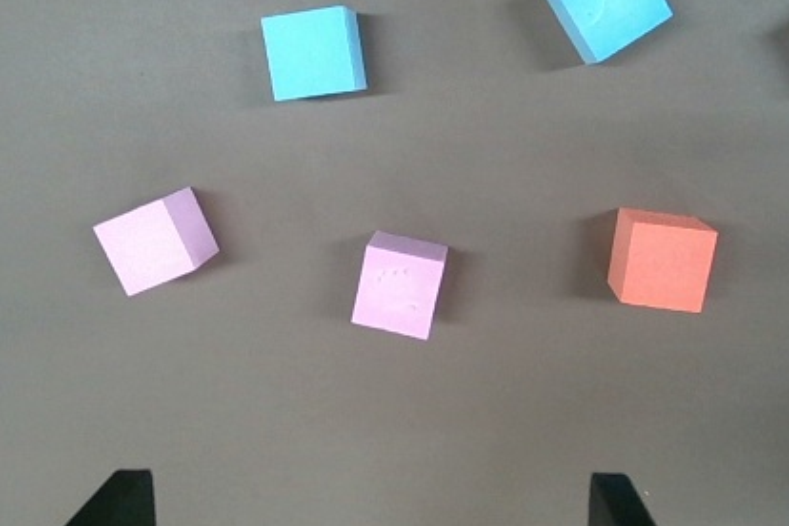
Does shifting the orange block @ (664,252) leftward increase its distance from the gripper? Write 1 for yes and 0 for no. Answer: 0
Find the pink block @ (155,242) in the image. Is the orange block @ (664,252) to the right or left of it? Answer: right
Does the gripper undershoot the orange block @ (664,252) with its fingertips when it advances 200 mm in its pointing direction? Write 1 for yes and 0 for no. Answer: 1
